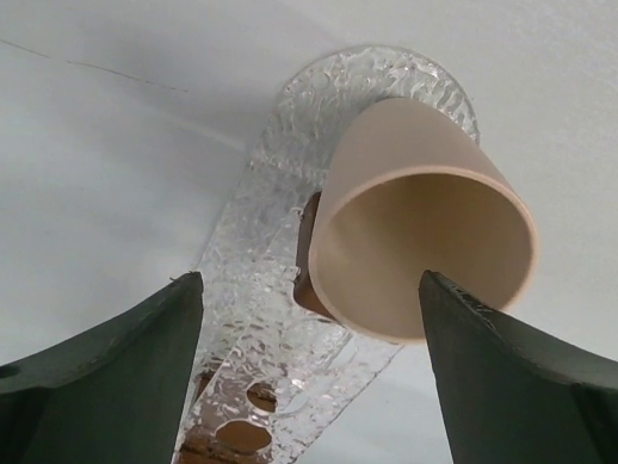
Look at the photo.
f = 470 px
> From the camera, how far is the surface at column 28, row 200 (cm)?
28.7
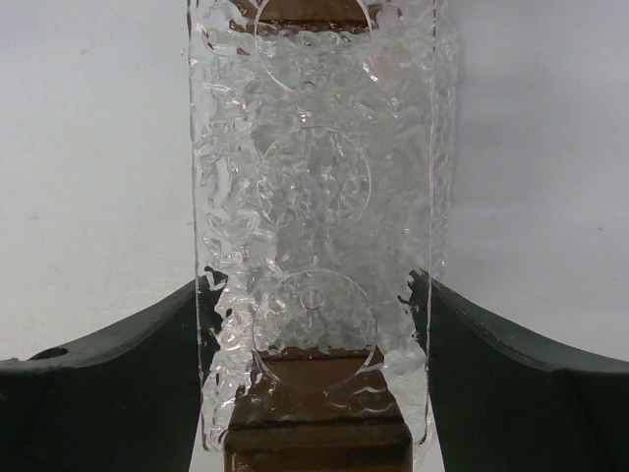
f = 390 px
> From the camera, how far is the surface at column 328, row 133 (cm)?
11.5
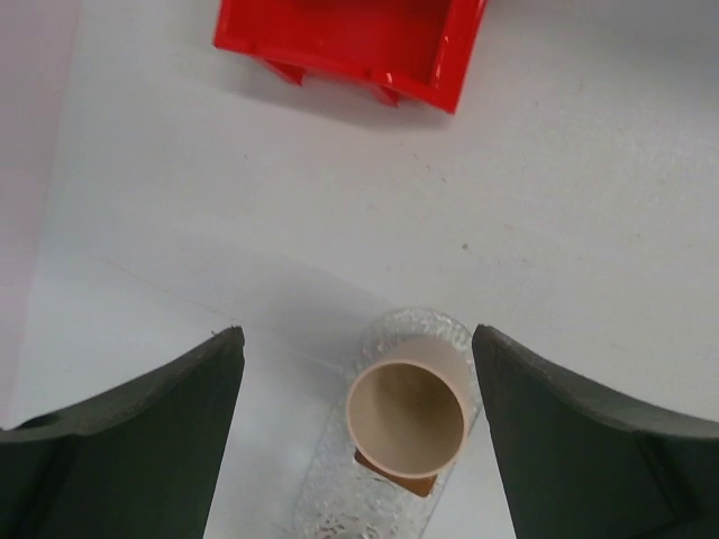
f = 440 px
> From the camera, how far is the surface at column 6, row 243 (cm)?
46.6
